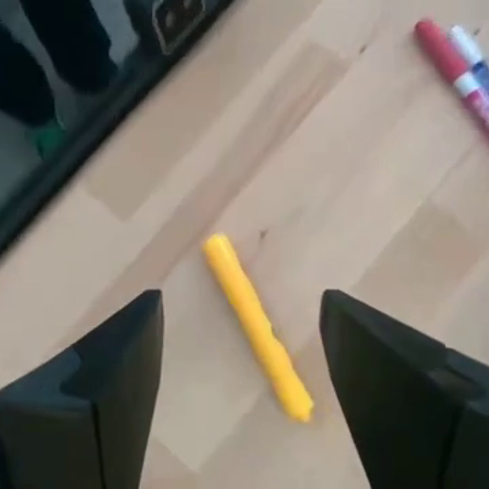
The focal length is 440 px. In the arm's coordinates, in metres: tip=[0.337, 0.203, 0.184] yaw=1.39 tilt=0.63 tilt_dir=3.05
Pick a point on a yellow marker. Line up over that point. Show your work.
Yellow marker: pixel (272, 355)
Spot straight below the gripper: (228, 344)
Offset right in the picture ≈ 0.025 m
Offset up in the picture ≈ -0.007 m
Picture right, in the arm's axes = (cos(yaw), sin(yaw)) = (cos(1.39), sin(1.39)) = (0.180, 0.984)
Picture up, in the arm's axes = (-sin(yaw), cos(yaw)) = (-0.984, 0.180)
Move = offset right · picture right + offset up · picture up = 0.025 · (0.180, 0.984) + (-0.007) · (-0.984, 0.180) = (0.011, 0.023) m
New position = tip + move = (0.337, 0.203) + (0.011, 0.023) = (0.348, 0.226) m
Distance to move = √(0.011² + 0.023²) = 0.025 m
Lined up to begin with (within 0.02 m)? 0.025 ≥ 0.02, so no
